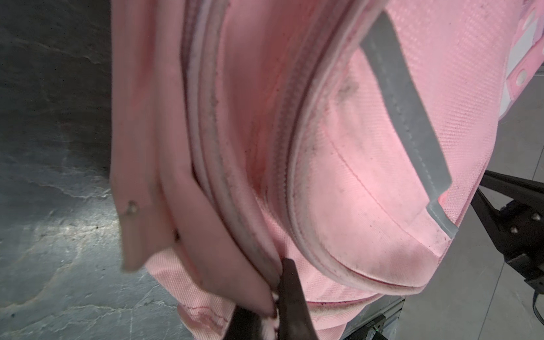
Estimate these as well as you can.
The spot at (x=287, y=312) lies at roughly 7.0 centimeters from the camera.
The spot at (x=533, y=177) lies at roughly 61.4 centimeters from the camera.
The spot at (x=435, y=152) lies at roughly 9.6 centimeters from the camera.
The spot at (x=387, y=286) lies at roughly 13.6 centimeters from the camera.
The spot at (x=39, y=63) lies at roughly 8.8 centimeters from the camera.
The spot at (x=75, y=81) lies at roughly 9.7 centimeters from the camera.
